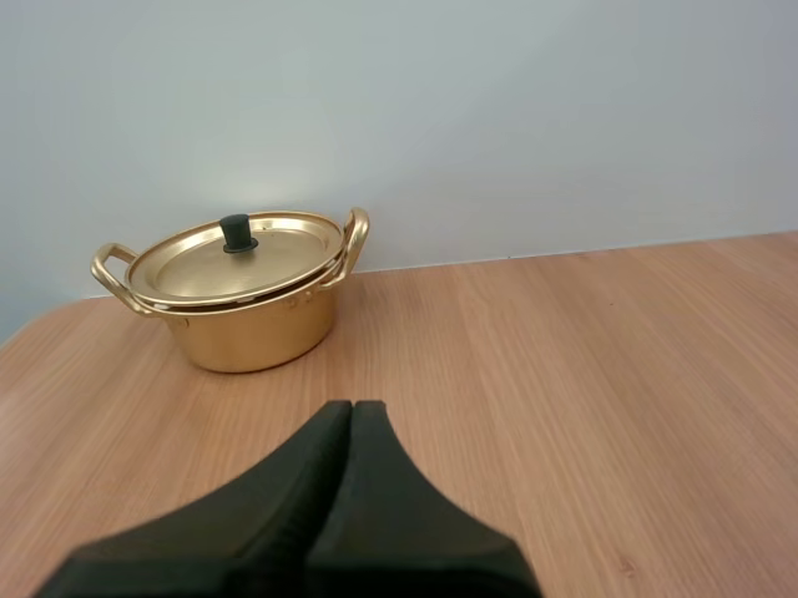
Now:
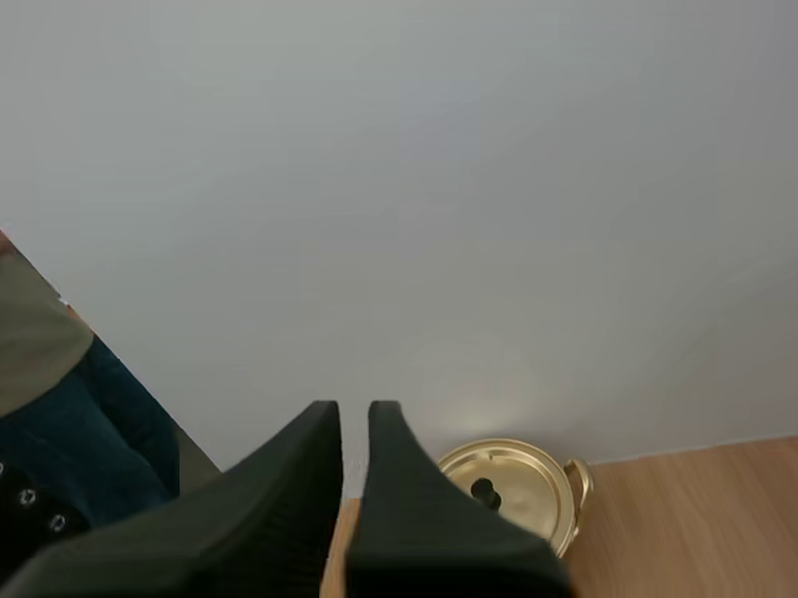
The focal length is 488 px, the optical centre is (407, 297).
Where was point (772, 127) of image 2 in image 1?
out of view
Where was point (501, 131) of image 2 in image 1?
out of view
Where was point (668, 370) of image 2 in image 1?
[473, 147]
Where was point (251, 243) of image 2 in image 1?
out of view
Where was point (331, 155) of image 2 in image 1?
out of view
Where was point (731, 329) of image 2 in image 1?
[537, 99]
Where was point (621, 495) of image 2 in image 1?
[407, 290]
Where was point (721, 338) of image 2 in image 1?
[527, 109]
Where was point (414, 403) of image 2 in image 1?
[181, 153]
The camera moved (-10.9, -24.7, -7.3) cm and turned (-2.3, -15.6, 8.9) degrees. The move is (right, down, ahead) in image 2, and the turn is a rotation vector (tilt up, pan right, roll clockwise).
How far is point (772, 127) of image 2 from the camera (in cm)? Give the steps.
In image 1: out of view, so can't triangulate
Estimated depth: about 35.3 cm
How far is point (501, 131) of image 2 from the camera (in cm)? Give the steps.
In image 1: out of view, so can't triangulate
Estimated depth: about 36.5 cm
